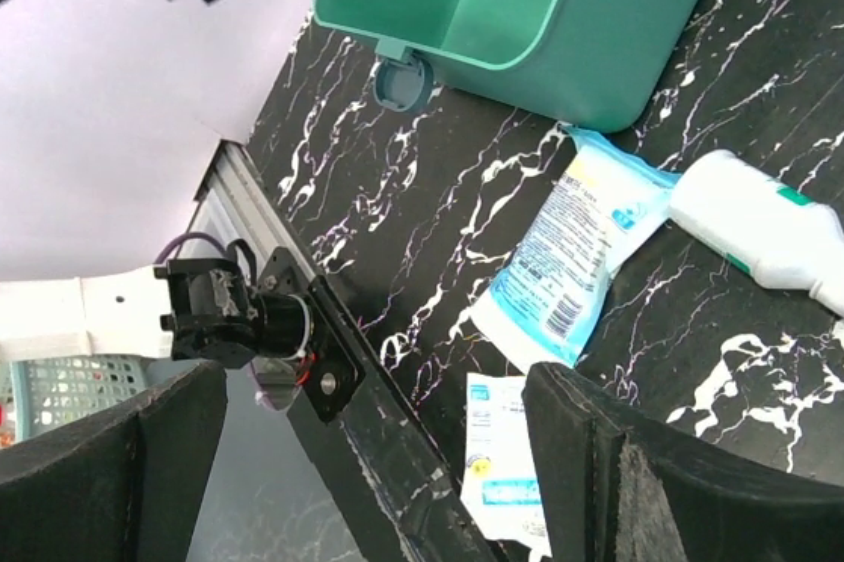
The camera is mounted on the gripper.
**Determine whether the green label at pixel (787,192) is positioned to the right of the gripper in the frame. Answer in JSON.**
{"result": true}

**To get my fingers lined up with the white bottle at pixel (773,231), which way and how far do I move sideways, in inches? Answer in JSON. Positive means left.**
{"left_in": -7.1}

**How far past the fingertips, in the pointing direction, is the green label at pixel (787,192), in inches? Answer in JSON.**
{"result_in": 5.2}

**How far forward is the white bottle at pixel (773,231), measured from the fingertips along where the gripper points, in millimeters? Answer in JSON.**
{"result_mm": 116}

